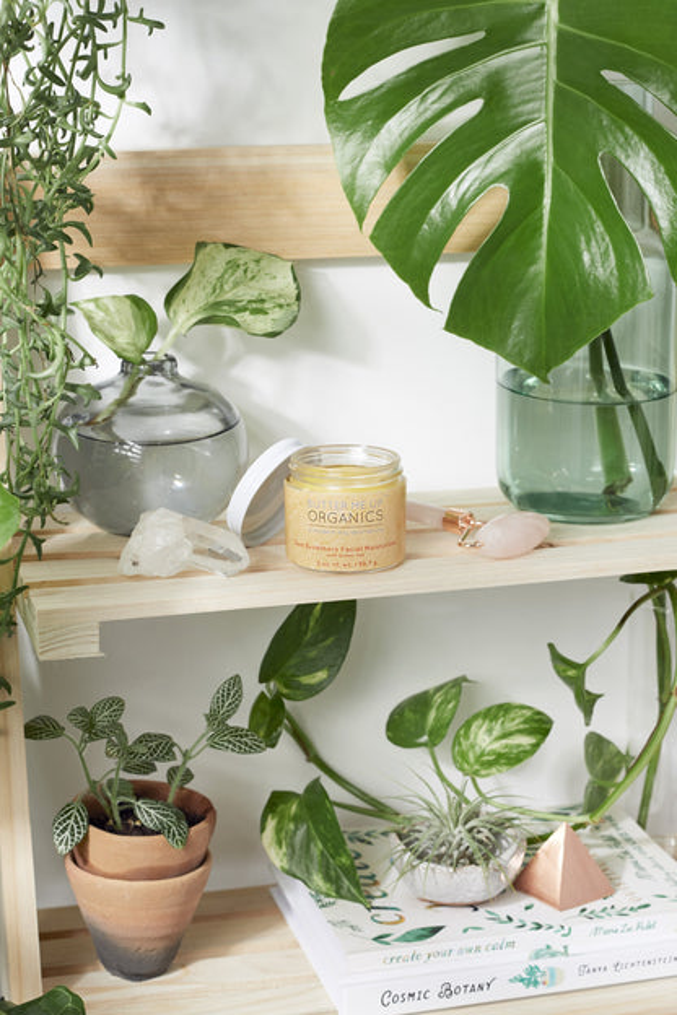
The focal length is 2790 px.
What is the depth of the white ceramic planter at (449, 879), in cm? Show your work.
Endpoints: (395, 867), (524, 860)
Actual span ≈ 7.0 cm
Span in the image = sqrt((524 - 395)^2 + (867 - 860)^2) = 129 px
Distance from the camera = focal length * actual span / span in the image = 2790 * 7.0 / 129 = 151.4 cm
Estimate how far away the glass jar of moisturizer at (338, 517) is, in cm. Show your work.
Endpoints: (345, 445), (345, 574)
Actual span ≈ 6.6 cm
Span in the image = 574 - 445 = 129 px
Distance from the camera = focal length * actual span / span in the image = 2790 * 6.6 / 129 = 142.7 cm
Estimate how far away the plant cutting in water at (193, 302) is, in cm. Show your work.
Endpoints: (89, 418), (299, 311)
Actual span ≈ 12.6 cm
Span in the image = sqrt((299 - 89)^2 + (418 - 311)^2) = 236 px
Distance from the camera = focal length * actual span / span in the image = 2790 * 12.6 / 236 = 149.0 cm
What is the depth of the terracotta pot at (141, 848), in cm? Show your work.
Endpoints: (73, 849), (209, 849)
Actual span ≈ 7.1 cm
Span in the image = 209 - 73 = 136 px
Distance from the camera = focal length * actual span / span in the image = 2790 * 7.1 / 136 = 145.7 cm
